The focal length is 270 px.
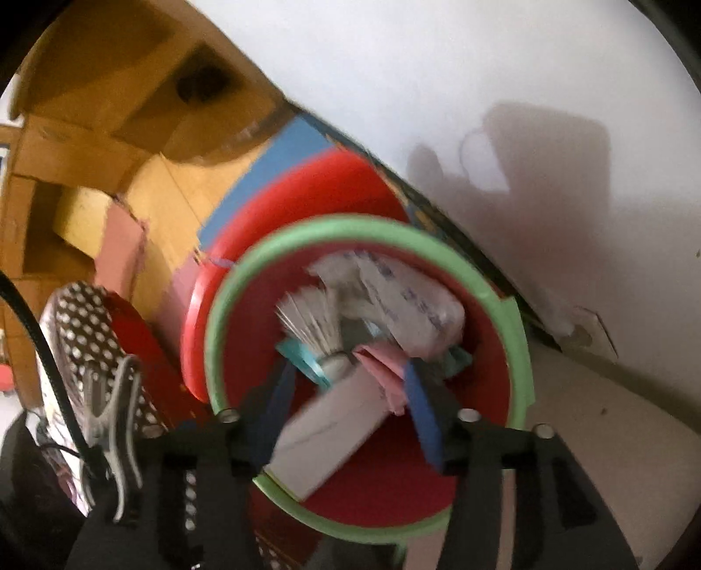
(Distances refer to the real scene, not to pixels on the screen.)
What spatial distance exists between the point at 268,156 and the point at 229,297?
2.280 ft

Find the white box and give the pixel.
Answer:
(324, 439)

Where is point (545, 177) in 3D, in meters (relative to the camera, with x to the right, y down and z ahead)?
(0.148, -0.090, 0.152)

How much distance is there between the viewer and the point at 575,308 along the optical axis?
0.26 m

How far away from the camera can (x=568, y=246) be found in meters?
0.19

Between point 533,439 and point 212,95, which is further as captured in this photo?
point 212,95

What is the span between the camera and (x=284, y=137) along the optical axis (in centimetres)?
69.7

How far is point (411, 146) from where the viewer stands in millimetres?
335

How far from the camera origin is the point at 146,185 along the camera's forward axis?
0.93 metres

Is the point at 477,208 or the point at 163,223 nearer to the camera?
the point at 477,208

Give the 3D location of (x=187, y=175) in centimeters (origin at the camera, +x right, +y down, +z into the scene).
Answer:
(-63.8, -46.6, 83.2)

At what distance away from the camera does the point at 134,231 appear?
0.94 meters

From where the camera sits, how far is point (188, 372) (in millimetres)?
219

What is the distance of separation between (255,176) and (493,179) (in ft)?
2.33

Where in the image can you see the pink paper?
(380, 368)

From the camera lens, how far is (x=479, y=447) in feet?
0.21

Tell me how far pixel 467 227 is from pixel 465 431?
1.450 feet

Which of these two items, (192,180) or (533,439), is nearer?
(533,439)

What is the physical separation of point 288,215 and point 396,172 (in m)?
0.41
